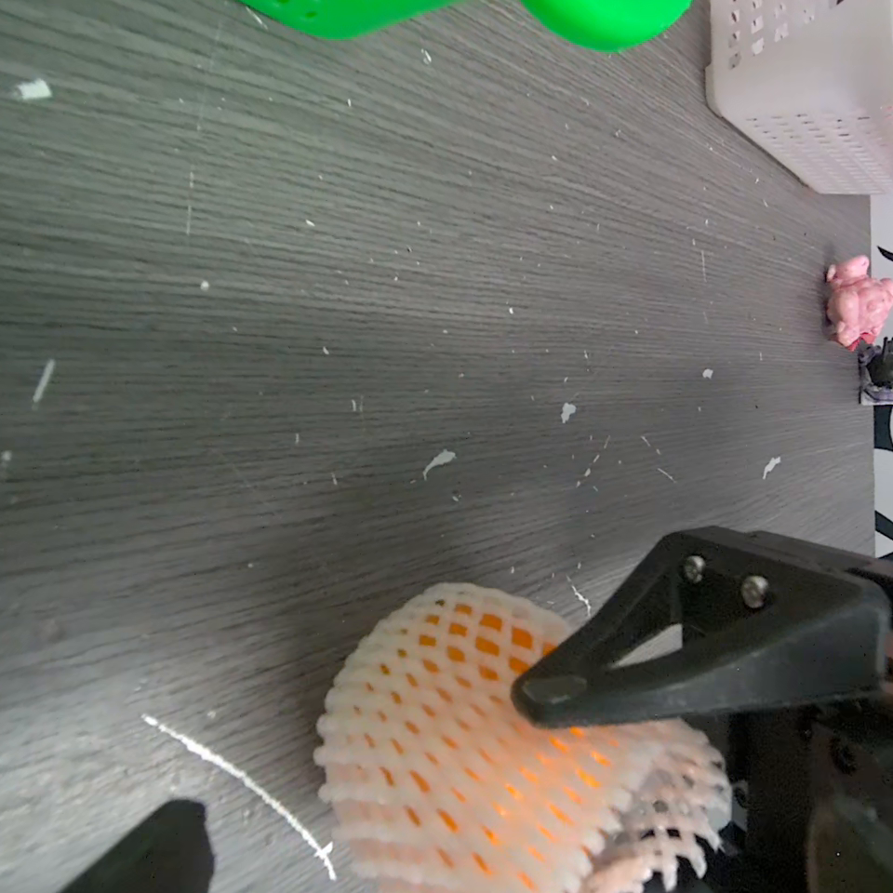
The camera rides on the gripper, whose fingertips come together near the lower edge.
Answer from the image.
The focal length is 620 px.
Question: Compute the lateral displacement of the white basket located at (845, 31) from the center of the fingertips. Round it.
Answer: 16 centimeters right

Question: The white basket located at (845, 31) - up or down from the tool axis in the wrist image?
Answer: up

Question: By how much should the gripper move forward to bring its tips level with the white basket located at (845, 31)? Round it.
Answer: 28 centimeters

